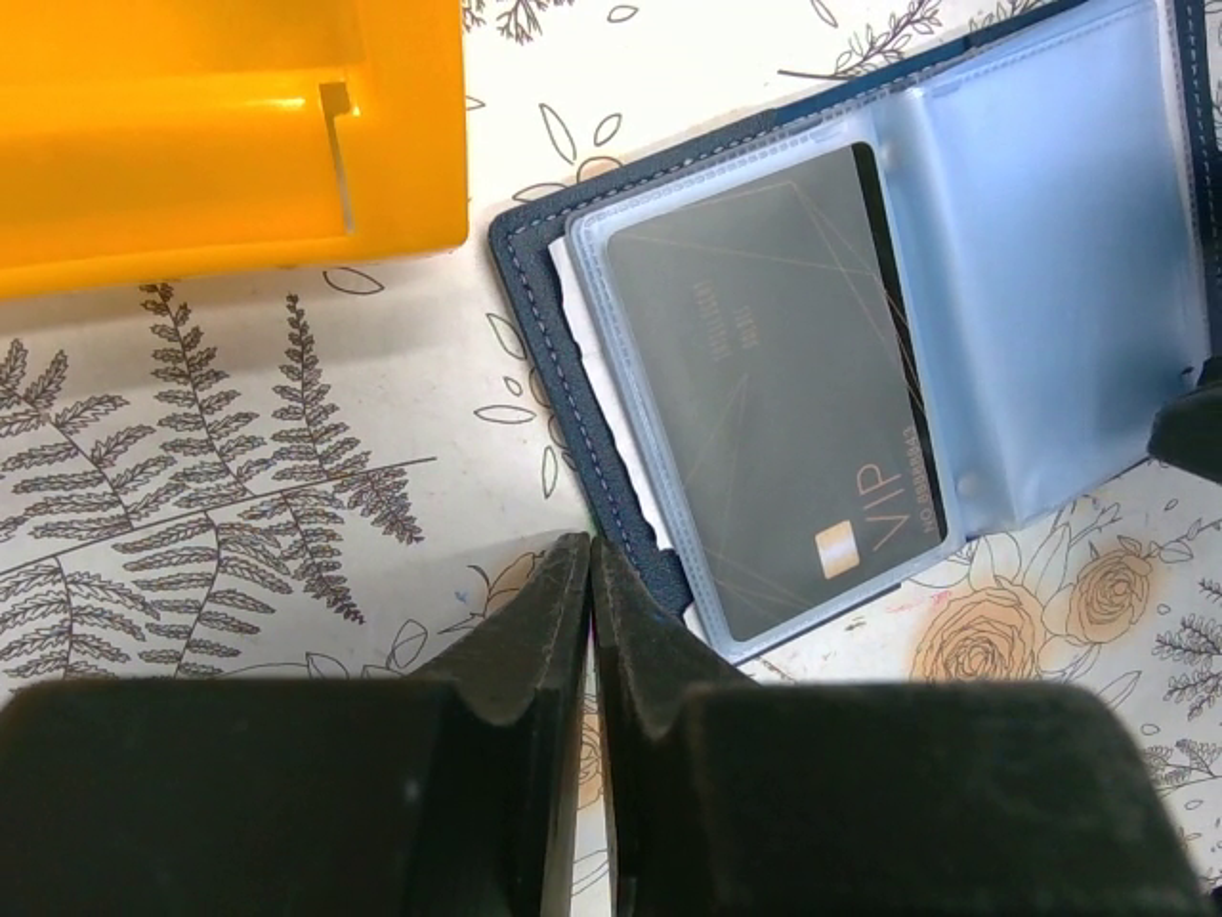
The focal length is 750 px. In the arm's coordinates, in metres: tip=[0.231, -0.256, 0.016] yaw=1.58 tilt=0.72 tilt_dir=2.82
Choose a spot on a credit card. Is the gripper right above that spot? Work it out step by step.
Credit card: pixel (757, 291)
Going straight down, the gripper lands at: (587, 555)
Error right in the image ≈ 0.028 m
Error up in the image ≈ 0.052 m
Image right, in the arm's axes = (cos(yaw), sin(yaw)) = (cos(1.58), sin(1.58)) = (-0.009, 1.000)
Image up, in the arm's axes = (-sin(yaw), cos(yaw)) = (-1.000, -0.009)
Move = error right × image right + error up × image up = 0.028 × (-0.009, 1.000) + 0.052 × (-1.000, -0.009) = (-0.052, 0.028) m
Target = tip + move = (0.231, -0.256) + (-0.052, 0.028) = (0.179, -0.228) m
Length of the move = √((-0.052)² + 0.028²) = 0.059 m
Lined up (within 0.02 m)? 0.059 ≥ 0.02, so no
